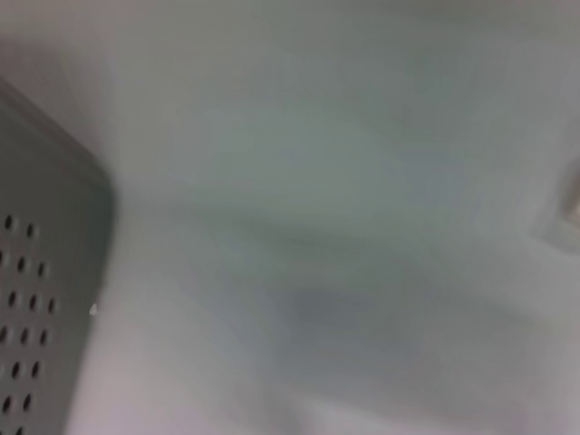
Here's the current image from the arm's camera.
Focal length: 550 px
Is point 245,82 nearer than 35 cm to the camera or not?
Yes
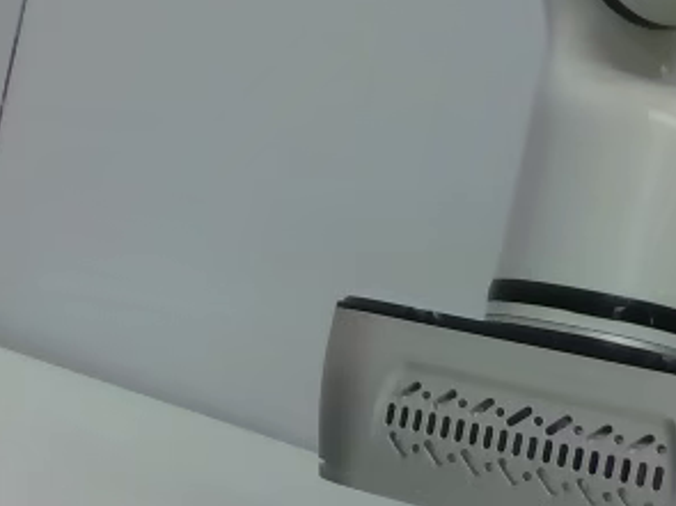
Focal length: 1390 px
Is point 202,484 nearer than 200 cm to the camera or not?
Yes
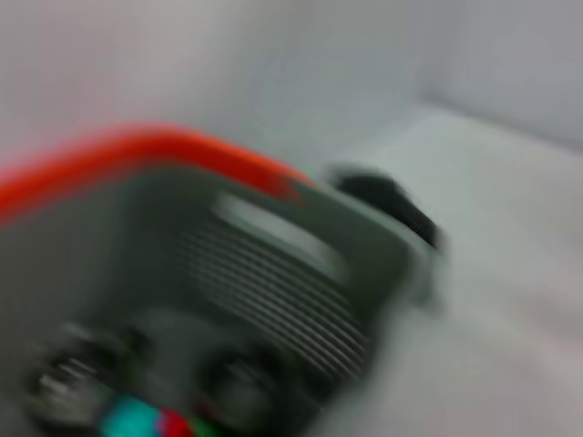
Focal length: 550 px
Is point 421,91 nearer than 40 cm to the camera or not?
No
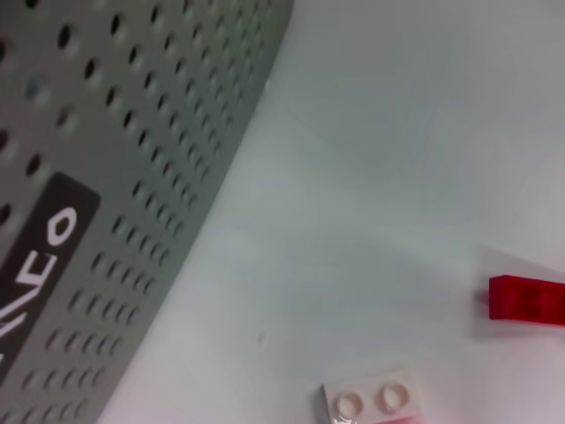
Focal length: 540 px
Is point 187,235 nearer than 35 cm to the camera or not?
Yes
